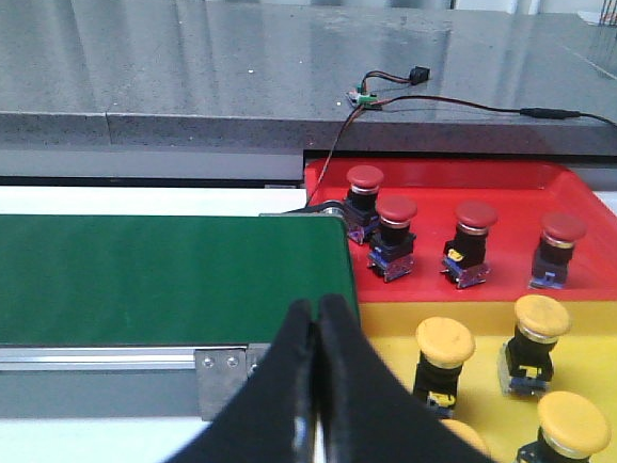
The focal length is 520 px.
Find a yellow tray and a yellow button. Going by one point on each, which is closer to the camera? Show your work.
Yellow tray: pixel (605, 360), depth ~ 42.8 cm
Yellow button: pixel (446, 341), depth ~ 34.0 cm
Compare the depths: 34.0 < 42.8
Closer to the camera: yellow button
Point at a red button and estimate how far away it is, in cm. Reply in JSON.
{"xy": [563, 226], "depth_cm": 45.2}
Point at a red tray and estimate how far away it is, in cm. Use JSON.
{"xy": [612, 267], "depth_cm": 52.9}
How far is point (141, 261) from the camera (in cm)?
40.9
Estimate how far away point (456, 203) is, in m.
0.62
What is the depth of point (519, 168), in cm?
64.2
